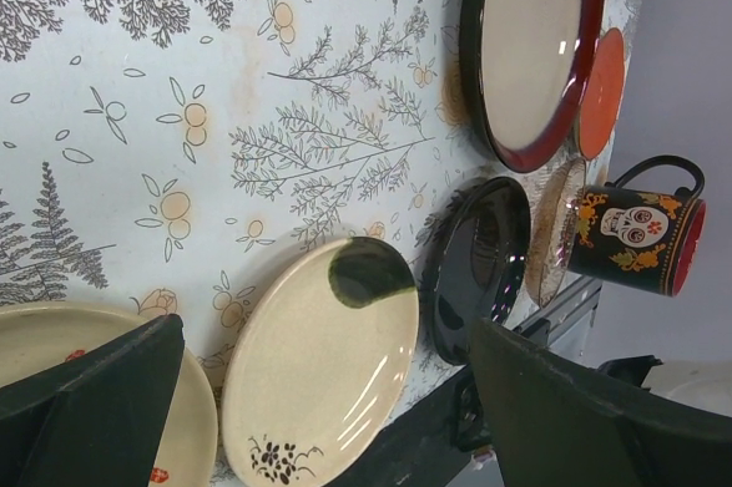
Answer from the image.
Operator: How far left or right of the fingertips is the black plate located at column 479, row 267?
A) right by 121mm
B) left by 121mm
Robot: A) right by 121mm
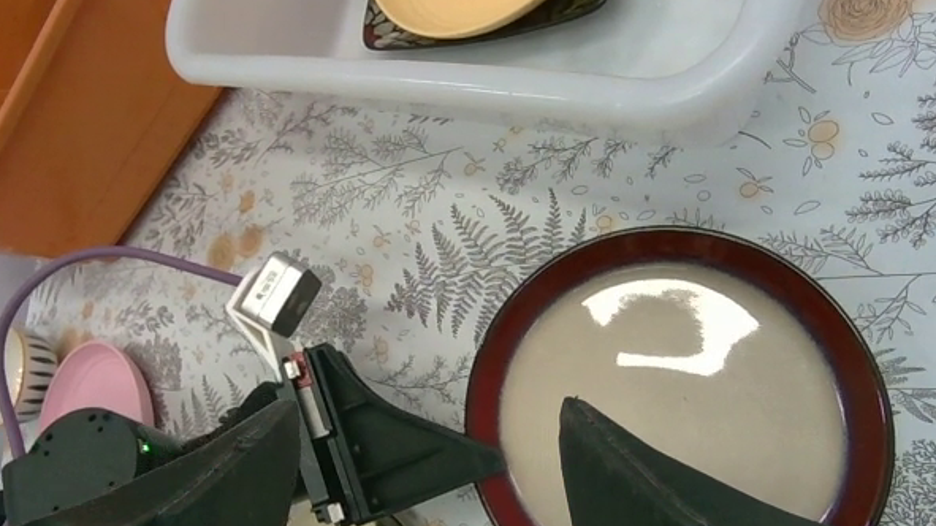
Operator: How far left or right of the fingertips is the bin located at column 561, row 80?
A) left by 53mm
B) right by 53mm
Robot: B) right by 53mm
